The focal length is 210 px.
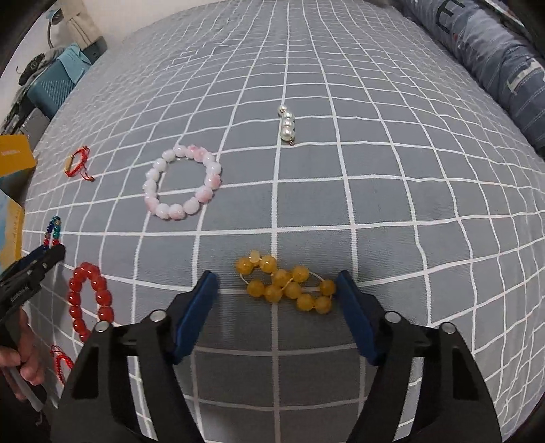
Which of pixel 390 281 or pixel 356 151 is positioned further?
pixel 356 151

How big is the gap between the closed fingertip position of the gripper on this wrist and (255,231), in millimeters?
34

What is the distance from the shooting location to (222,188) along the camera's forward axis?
0.148 meters

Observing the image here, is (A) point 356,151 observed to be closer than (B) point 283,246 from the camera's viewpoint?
No

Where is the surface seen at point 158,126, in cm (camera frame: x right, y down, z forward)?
(-13.9, -11.1, 19.8)

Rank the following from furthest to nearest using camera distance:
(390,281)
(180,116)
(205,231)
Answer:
(180,116)
(205,231)
(390,281)

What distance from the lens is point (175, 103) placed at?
0.219m

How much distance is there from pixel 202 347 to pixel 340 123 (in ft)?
0.676

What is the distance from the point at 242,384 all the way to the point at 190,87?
338 millimetres

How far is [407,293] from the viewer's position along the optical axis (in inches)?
4.19

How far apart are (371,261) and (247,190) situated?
0.095m

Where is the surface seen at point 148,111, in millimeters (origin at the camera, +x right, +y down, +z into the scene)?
(-181, -153, 221)

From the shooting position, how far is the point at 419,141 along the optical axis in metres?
0.158

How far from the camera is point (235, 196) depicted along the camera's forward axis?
144 millimetres

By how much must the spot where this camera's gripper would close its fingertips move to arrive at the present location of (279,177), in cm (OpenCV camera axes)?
(0.0, -6.8, 1.9)

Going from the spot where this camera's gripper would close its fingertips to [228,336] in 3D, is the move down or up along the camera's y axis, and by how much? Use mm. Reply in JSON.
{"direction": "down", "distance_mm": 29}

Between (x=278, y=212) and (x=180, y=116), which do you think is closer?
(x=278, y=212)

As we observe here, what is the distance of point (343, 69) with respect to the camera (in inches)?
9.14

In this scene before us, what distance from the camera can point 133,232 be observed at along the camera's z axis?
13.8cm

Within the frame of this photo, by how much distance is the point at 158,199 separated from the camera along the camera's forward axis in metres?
0.148

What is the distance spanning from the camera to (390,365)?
47 millimetres

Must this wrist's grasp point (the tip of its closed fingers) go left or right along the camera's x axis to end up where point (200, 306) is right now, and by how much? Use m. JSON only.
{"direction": "left", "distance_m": 0.037}

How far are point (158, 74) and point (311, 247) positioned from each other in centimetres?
43.8

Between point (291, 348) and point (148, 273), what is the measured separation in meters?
0.106

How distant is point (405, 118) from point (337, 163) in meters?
0.118

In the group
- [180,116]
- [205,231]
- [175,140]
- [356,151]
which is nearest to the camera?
[205,231]

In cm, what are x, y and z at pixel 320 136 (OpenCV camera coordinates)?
(3.5, -7.2, 16.4)
